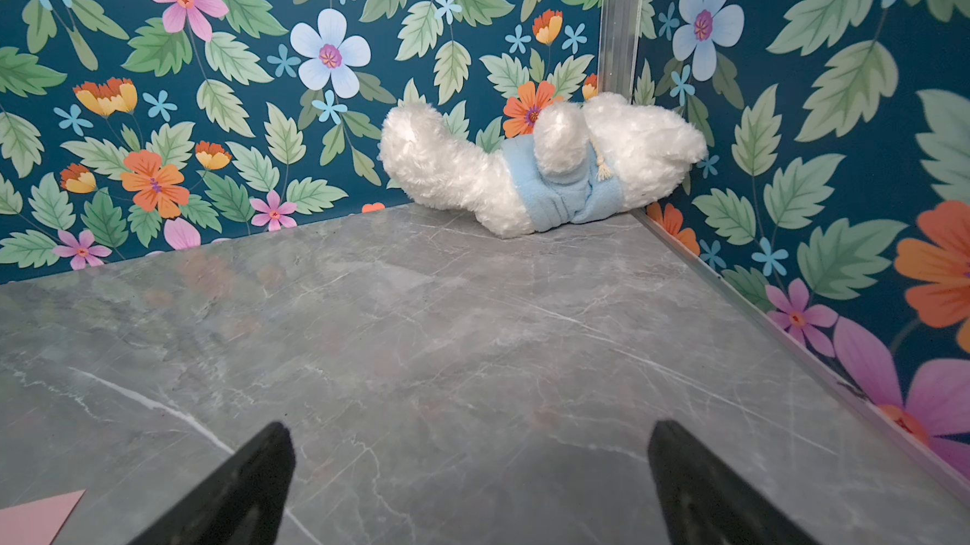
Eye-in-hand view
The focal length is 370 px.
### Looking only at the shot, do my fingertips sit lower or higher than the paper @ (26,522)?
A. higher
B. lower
A

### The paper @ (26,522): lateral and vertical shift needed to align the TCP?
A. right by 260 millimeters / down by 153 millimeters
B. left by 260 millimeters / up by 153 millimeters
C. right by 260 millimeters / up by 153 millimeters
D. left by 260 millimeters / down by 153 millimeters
D

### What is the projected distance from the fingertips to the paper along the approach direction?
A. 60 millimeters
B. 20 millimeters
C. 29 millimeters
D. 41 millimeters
A

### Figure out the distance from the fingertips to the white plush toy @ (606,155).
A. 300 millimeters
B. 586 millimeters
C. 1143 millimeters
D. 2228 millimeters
A

